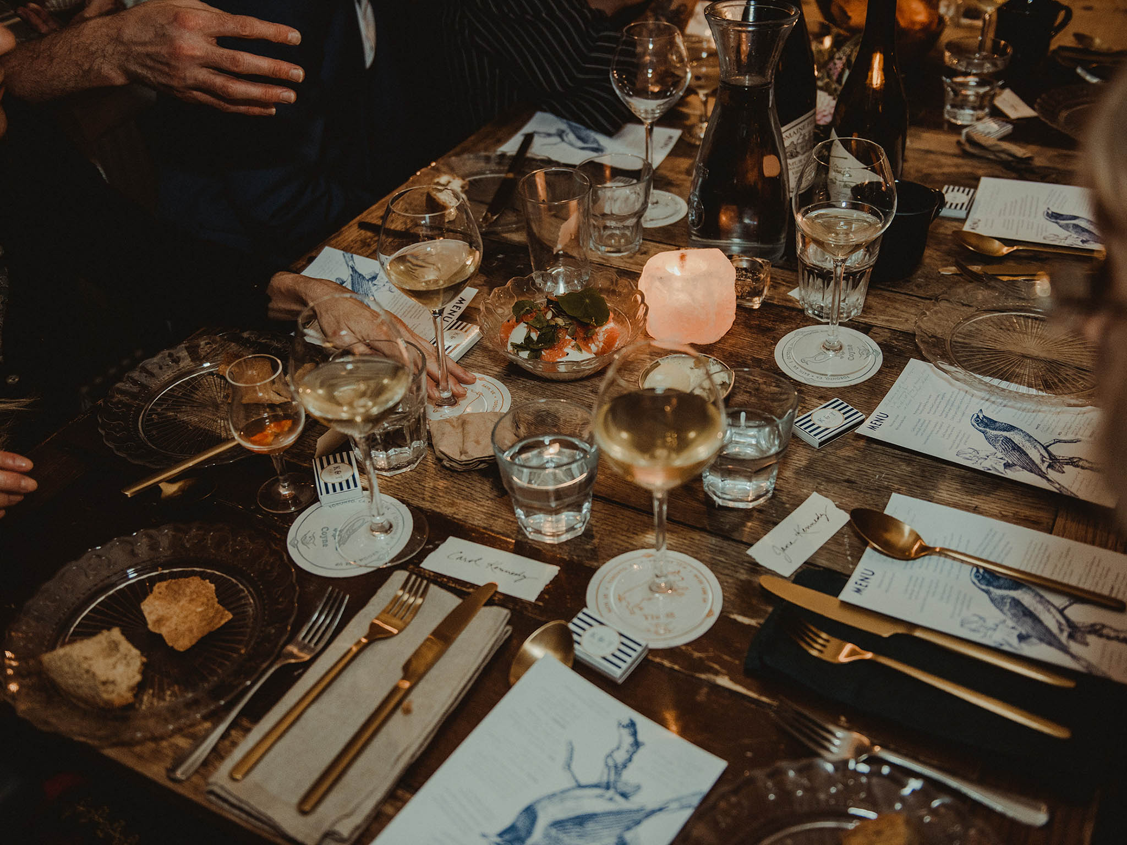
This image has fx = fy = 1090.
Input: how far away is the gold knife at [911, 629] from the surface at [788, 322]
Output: Best guess: 15.8in.
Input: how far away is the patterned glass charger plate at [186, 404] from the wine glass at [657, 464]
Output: Best guess: 19.2in.
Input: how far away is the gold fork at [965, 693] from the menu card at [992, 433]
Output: Best guess: 11.0in.
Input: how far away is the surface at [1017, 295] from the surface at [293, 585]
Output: Best guess: 28.8in.
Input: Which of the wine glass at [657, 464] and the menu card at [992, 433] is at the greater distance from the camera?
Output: The menu card lies farther out.
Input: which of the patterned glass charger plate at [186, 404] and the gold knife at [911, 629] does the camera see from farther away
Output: The patterned glass charger plate lies farther out.
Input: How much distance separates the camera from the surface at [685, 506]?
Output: That's 33.2in.
